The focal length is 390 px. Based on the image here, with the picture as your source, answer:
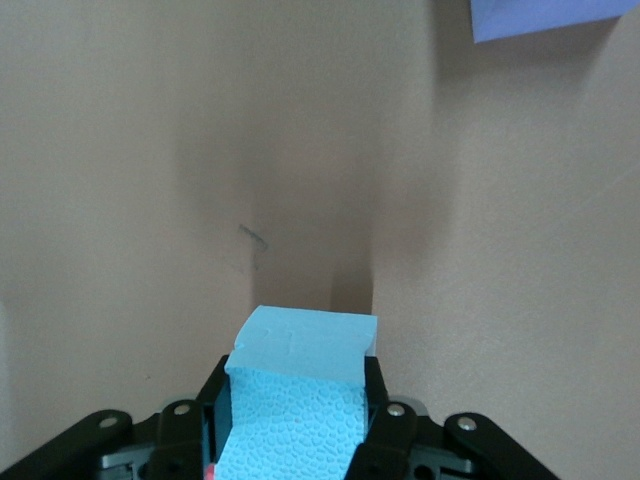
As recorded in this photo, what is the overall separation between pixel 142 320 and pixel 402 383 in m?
0.161

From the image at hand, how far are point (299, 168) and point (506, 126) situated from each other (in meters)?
0.102

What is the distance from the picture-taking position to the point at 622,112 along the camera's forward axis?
170 mm

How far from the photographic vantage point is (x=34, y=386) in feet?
0.881

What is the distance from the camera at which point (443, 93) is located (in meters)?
0.183

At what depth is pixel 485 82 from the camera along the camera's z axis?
0.587ft

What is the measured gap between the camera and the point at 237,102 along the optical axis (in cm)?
20.5

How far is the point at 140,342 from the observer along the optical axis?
0.800 ft

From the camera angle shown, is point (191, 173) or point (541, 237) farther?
point (191, 173)

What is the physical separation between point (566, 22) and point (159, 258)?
235mm

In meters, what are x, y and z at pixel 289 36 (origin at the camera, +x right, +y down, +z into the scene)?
(-0.017, -0.104, 0.194)

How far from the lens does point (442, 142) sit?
187mm

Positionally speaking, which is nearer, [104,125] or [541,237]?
[541,237]

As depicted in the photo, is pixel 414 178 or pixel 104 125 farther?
pixel 104 125

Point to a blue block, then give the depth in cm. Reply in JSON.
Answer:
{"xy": [301, 384], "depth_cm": 13.4}

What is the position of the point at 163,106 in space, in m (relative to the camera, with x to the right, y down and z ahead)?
(-0.089, -0.076, 0.214)

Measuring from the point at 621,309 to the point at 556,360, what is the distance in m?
0.038

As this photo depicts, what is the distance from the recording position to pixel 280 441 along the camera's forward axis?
13.9 cm
